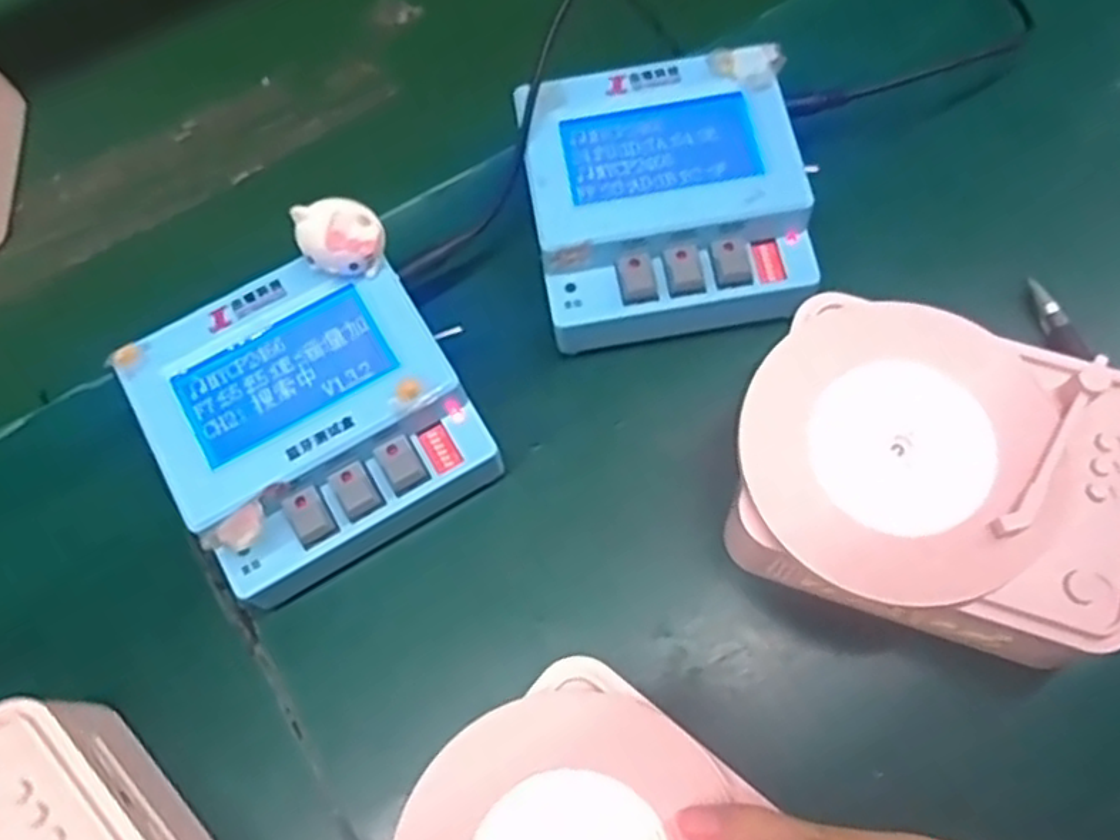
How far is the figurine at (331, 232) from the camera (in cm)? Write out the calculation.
Edge pixels: (294, 236), (385, 236)
True size ~ 3.2 cm
Apparent size = 385 - 294 = 91 px
Focal length ~ 870 px
Depth = focal length * true size / apparent size = 870 * 3.2 / 91 = 30.6 cm
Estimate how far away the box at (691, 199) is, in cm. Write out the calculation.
Edge pixels: (533, 222), (808, 174)
True size ~ 10.9 cm
Apparent size = sqrt((808 - 533)**2 + (222 - 174)**2) = 279 px
Depth = focal length * true size / apparent size = 870 * 10.9 / 279 = 34.0 cm
